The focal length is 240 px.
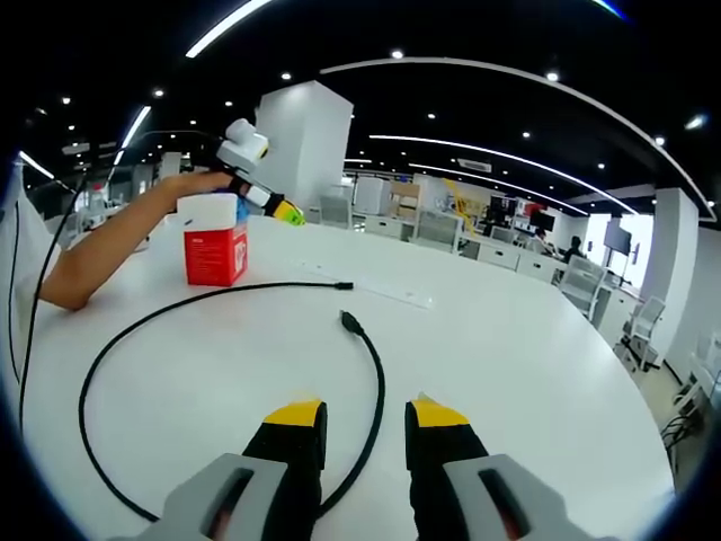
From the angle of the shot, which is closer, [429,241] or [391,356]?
[391,356]

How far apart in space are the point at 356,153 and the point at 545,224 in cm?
491.0

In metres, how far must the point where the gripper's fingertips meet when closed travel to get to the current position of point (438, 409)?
0.044

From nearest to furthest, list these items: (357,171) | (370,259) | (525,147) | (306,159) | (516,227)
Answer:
1. (370,259)
2. (306,159)
3. (525,147)
4. (516,227)
5. (357,171)

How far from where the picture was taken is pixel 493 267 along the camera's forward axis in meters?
0.815

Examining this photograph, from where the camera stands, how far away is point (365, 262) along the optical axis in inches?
23.28

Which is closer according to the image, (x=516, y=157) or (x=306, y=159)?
(x=306, y=159)

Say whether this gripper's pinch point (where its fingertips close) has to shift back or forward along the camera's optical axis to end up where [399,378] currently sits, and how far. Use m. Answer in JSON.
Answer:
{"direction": "forward", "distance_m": 0.088}

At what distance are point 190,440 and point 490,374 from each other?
0.958 ft

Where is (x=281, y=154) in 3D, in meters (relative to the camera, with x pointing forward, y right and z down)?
(2.678, -1.076, -1.711)

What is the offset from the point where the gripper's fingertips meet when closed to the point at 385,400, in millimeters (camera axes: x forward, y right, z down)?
(58, 8, 44)

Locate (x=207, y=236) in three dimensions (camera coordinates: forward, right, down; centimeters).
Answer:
(30.1, -23.4, -7.4)

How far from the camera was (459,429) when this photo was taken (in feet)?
0.244

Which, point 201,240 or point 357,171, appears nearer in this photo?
point 201,240

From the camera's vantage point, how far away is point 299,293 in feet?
1.182

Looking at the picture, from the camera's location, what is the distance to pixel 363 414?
0.557 feet

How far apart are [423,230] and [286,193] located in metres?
1.788

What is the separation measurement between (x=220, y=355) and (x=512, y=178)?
23.965ft

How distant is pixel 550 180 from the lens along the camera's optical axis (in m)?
4.562

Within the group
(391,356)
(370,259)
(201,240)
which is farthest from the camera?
(370,259)

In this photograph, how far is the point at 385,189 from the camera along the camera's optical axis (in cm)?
252.5

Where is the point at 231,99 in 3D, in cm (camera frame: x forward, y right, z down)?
(277.5, -232.4, -328.0)

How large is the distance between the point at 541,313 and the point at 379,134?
556.4 cm

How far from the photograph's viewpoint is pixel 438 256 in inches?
31.97

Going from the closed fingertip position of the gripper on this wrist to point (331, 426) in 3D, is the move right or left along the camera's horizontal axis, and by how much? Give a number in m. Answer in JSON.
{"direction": "left", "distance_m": 0.034}

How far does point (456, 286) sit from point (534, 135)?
14.777 feet

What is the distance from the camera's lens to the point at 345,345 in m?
0.256
